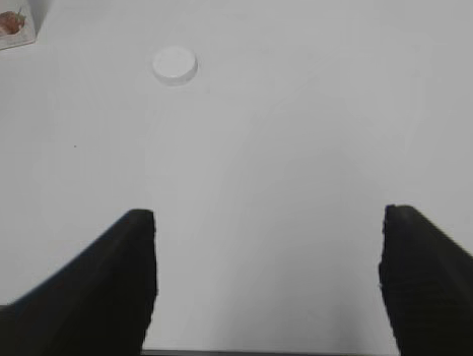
Estimate the round cap located at (175, 62)'s real width, not how big it looks in the image. Report lengths in cm. -> 4.0
